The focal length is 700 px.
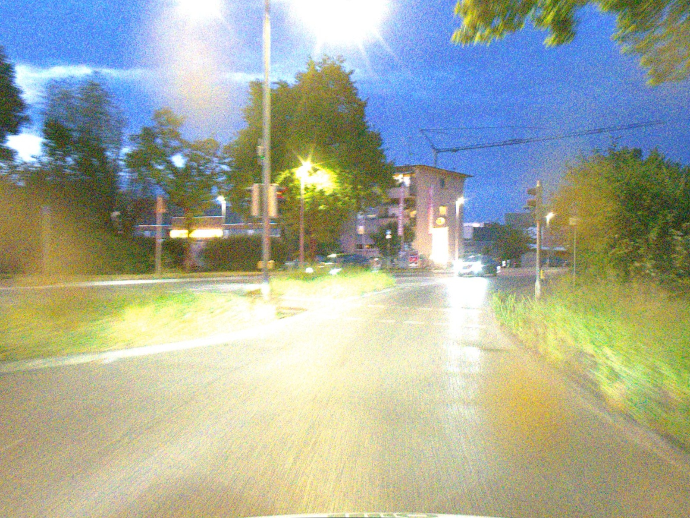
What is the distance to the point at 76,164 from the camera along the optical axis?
36238 millimetres

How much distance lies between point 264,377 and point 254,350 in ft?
6.23

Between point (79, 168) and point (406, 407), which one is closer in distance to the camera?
point (406, 407)

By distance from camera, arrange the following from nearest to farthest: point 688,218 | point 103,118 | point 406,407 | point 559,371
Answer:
point 406,407 < point 559,371 < point 688,218 < point 103,118

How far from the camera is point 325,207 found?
42081 mm

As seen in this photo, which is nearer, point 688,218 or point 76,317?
point 76,317

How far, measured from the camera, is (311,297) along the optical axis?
20541mm

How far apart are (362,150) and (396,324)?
26.8 meters

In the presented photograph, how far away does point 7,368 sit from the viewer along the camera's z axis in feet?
26.4

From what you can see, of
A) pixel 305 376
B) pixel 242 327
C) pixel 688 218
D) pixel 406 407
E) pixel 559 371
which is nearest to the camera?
pixel 406 407

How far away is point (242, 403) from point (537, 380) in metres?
3.84

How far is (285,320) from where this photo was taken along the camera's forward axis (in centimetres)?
1439

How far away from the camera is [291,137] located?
40.6 metres

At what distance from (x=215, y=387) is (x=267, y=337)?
14.1ft

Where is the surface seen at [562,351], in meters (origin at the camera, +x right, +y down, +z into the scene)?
(2.98, 1.20, 9.53)

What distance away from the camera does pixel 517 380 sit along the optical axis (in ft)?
28.1

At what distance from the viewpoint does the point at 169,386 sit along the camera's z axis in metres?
7.50

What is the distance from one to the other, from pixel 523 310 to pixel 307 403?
30.8 feet

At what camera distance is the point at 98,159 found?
3759 cm

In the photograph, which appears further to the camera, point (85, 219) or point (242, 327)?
point (85, 219)

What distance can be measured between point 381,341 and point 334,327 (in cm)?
206

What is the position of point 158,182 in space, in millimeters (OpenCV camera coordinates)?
(-8679, -3383, 32369)

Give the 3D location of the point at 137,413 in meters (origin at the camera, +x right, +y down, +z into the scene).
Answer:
(-1.86, 1.32, 6.26)
